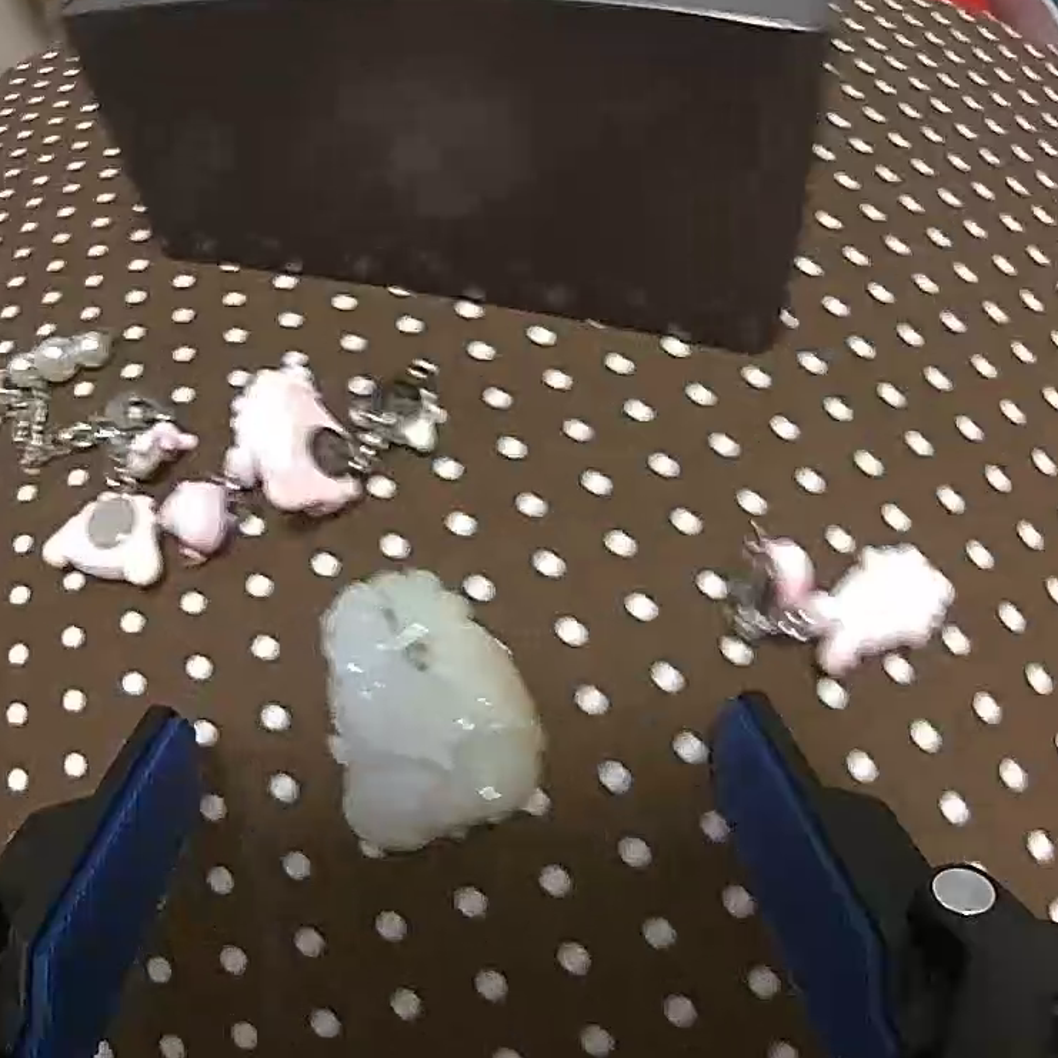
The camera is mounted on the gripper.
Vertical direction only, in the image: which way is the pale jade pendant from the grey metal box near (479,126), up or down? down
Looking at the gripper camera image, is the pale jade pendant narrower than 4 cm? yes
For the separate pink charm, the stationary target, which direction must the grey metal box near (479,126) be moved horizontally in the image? right
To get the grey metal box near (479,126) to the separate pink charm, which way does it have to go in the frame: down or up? down
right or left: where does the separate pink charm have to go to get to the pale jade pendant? left
